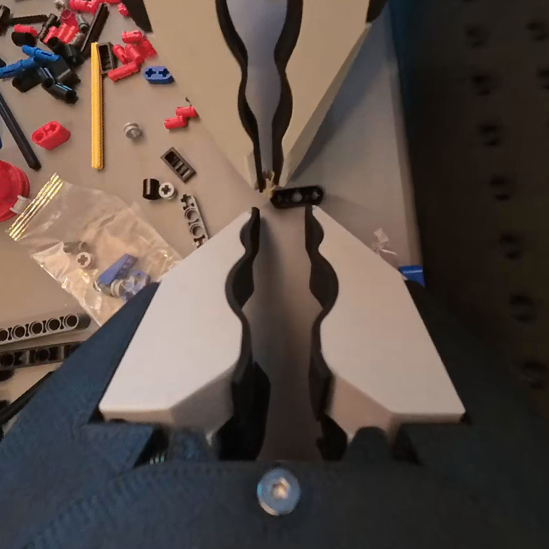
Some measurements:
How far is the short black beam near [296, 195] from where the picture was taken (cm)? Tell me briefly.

15.1 cm, roughly.

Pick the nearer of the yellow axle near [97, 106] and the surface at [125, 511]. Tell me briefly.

Pretty sure it's the surface at [125, 511].

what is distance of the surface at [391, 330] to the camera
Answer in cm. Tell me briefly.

Looks like 8.0 cm.

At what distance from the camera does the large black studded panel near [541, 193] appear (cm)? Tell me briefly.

12.0 cm or so.

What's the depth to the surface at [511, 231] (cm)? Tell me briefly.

Around 12.0 cm.

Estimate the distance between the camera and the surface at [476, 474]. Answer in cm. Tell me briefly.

About 5.6 cm from the camera.

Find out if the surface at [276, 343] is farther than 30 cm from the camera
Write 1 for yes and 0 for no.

0

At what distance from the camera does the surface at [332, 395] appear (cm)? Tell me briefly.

7.2 cm, roughly.

